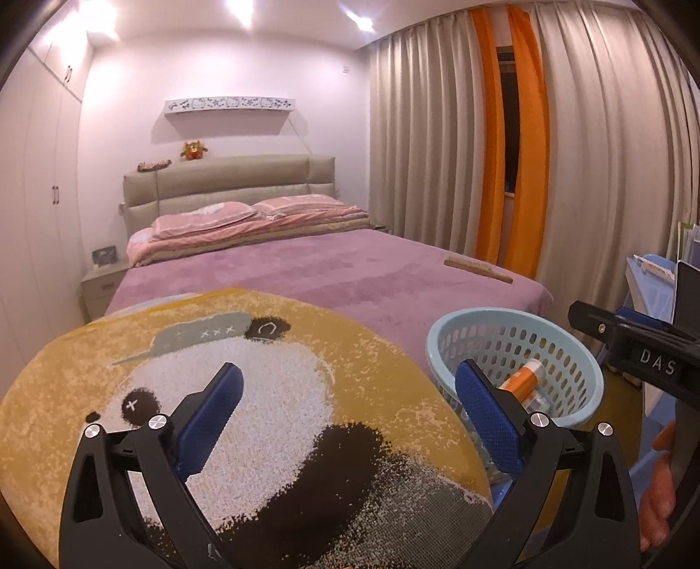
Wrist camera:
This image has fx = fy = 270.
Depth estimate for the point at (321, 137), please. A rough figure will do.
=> 2.4 meters
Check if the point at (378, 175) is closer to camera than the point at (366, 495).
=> Nope
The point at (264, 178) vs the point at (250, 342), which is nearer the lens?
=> The point at (250, 342)
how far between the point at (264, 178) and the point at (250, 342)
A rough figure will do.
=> 2.1 meters
